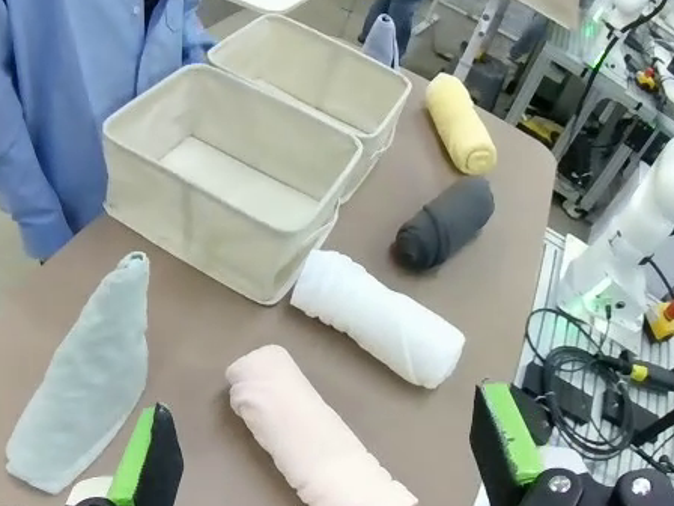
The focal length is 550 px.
Query: With the pink roll at pixel (351, 494) as the fixed target, is the white roll at pixel (397, 329) moved down or up in the image?
1: up
2: down
Result: 2
Query: Is the width of the white roll at pixel (397, 329) smaller than 20cm?
1: No
2: Yes
Result: 2
